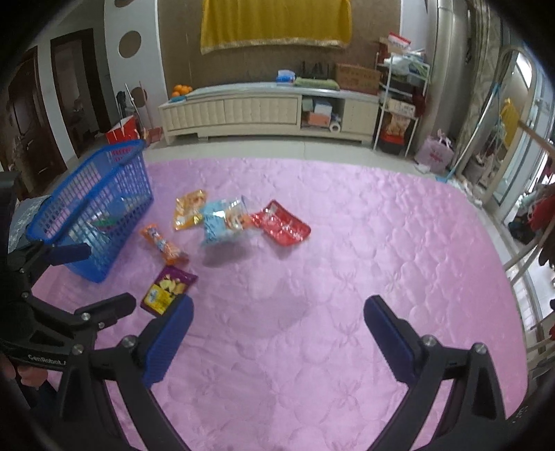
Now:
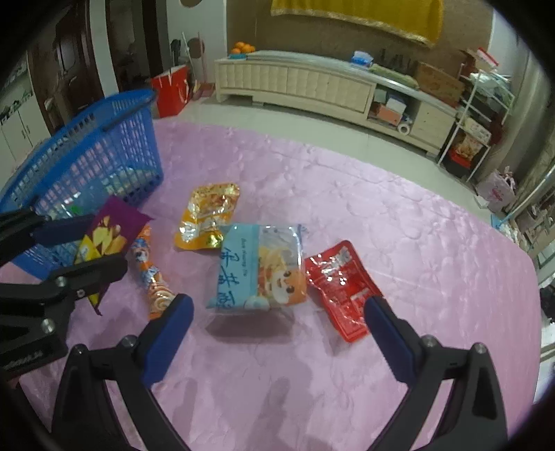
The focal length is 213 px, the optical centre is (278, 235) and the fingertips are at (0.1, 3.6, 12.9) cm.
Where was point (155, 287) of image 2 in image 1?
[168, 247]
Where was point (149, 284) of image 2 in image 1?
[164, 246]
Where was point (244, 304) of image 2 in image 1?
[220, 236]
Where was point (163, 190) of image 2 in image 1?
[156, 205]
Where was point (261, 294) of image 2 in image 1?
[227, 228]
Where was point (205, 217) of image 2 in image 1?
[188, 210]
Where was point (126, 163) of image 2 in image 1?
[126, 195]
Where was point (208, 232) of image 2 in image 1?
[192, 216]
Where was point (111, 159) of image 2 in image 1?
[114, 196]
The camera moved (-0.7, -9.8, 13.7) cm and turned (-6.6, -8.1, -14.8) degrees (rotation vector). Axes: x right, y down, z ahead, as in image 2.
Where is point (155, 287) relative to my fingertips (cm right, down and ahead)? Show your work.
Match in image 1: (168, 247)
Lens distortion: too large to triangulate
Depth ≈ 15.8 cm
Right of the camera ≈ -10.7 cm
Down from the camera ≈ 4.5 cm
From the fingertips = (right, down, depth) - fingertips = (-10.7, 4.5, 15.8) - (0.1, 3.6, 12.9) = (-10.8, 0.9, 2.9) cm
Between the fingers? no
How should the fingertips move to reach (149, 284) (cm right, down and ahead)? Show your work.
Match in image 1: (164, 246)
Lens distortion: too large to triangulate
Depth ≈ 15.8 cm
Right of the camera ≈ -11.3 cm
Down from the camera ≈ 4.2 cm
From the fingertips = (right, down, depth) - fingertips = (-11.3, 4.2, 15.8) - (0.1, 3.6, 12.9) = (-11.4, 0.6, 2.9) cm
Between the fingers? no
